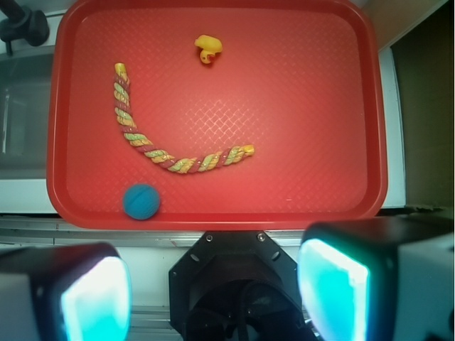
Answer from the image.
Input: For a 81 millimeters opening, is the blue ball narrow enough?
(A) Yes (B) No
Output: A
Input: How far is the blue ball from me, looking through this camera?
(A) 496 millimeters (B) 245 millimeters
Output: B
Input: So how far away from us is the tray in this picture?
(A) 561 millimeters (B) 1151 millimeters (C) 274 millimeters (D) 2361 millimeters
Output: C
